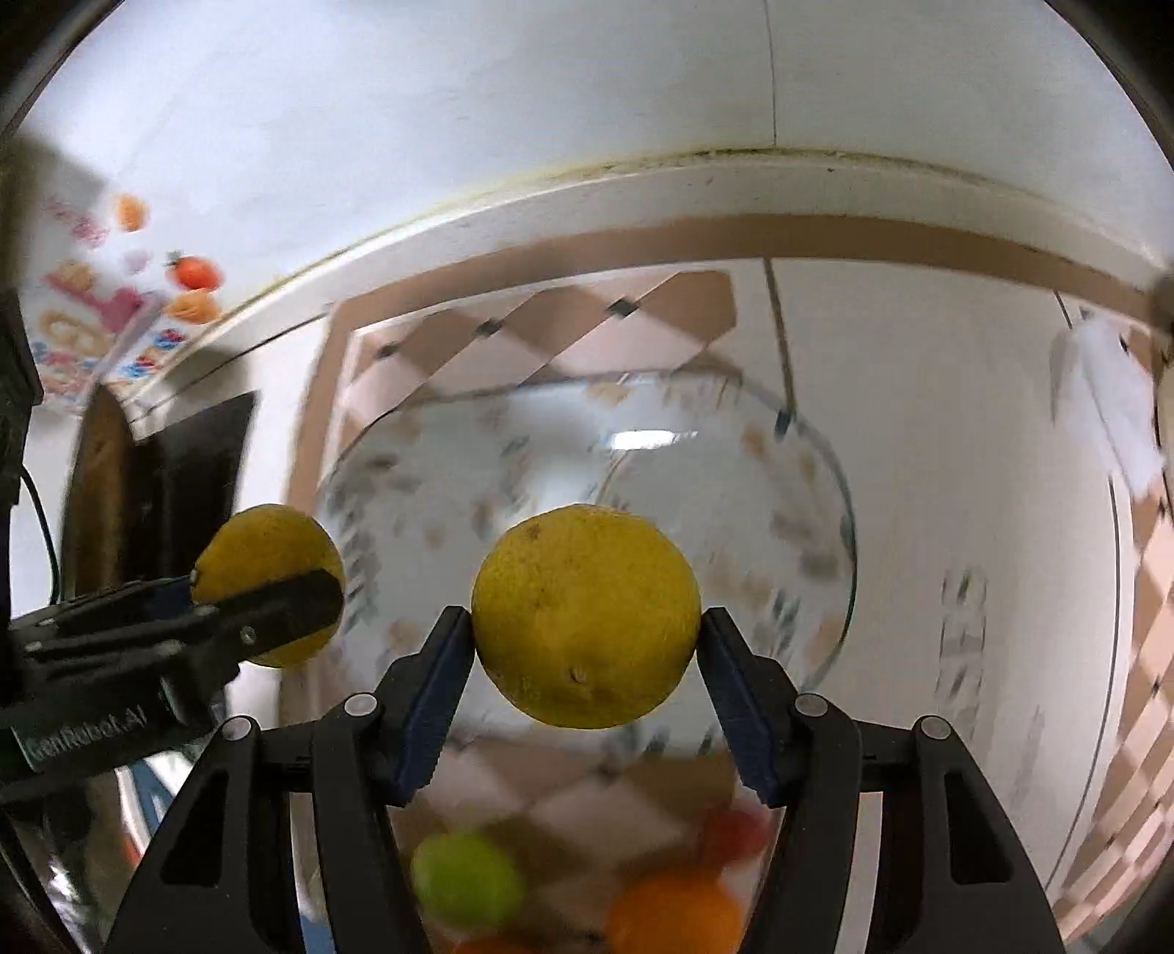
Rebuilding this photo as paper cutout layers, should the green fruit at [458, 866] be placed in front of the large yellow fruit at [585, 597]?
no
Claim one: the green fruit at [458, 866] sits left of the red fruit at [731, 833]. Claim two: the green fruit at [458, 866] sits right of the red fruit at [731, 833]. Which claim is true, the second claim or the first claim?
the first claim
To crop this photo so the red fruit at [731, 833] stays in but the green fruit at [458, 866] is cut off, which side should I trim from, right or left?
left
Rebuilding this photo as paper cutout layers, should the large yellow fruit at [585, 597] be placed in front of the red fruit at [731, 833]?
yes
